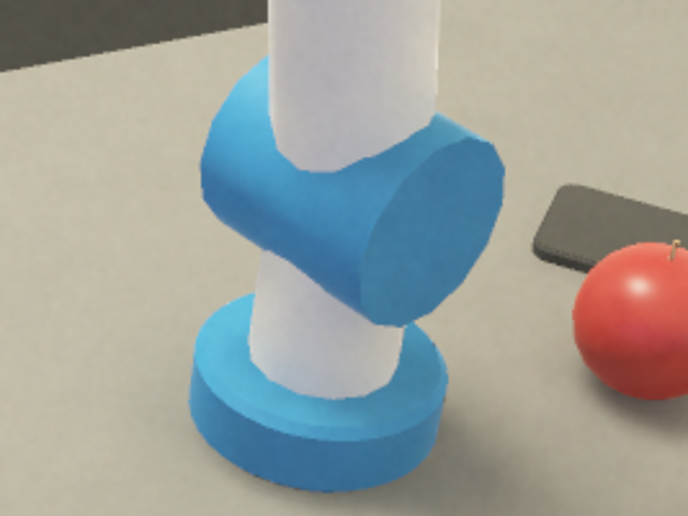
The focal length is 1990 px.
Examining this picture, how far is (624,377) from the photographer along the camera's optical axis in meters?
0.899

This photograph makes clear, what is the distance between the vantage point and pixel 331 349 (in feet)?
2.695

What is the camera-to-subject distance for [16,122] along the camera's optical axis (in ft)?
3.474

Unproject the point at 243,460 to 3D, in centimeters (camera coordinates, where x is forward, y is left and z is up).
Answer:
(83.5, 4.2, -8.5)

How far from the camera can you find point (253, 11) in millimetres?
2813

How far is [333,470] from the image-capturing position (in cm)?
82.7

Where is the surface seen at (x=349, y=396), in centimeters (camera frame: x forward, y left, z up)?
(83.7, -0.2, -5.8)

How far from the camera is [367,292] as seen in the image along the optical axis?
77.6 cm

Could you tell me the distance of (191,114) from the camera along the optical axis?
1091 mm

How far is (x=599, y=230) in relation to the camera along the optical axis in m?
1.031

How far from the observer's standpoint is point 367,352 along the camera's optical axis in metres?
0.827

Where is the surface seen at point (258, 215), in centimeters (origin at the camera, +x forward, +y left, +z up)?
(79.8, 3.4, 1.7)
